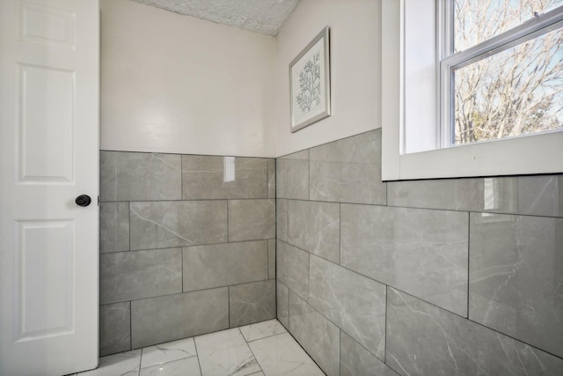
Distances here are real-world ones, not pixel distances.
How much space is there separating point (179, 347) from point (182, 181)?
3.73 feet

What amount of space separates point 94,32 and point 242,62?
3.20 feet

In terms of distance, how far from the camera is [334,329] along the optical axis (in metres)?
1.49

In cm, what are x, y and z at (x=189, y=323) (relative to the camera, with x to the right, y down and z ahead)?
(-67, 99, 197)

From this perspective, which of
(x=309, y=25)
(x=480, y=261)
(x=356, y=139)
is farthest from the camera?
(x=309, y=25)

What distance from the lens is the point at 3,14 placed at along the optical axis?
1.45 metres

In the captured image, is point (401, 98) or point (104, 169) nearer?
point (401, 98)

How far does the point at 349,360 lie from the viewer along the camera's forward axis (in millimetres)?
1375

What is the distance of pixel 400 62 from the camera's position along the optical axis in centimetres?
107

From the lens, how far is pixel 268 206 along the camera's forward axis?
222cm

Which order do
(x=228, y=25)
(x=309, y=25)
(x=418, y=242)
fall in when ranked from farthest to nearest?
(x=228, y=25) → (x=309, y=25) → (x=418, y=242)

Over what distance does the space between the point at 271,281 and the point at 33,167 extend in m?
1.73

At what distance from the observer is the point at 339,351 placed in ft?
4.75

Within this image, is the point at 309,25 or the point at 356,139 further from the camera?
the point at 309,25

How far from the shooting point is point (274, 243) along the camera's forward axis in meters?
2.25

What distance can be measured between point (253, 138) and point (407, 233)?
1459mm

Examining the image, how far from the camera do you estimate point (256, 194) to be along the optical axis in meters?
2.18

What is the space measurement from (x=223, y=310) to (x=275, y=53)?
2.11 meters

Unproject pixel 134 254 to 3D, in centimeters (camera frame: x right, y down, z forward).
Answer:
(-100, 45, 184)

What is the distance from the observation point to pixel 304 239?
1.82m

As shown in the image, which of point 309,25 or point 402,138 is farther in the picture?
point 309,25

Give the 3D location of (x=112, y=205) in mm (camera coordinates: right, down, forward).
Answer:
(-1114, 116, 1782)

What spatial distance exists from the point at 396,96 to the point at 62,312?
209 centimetres
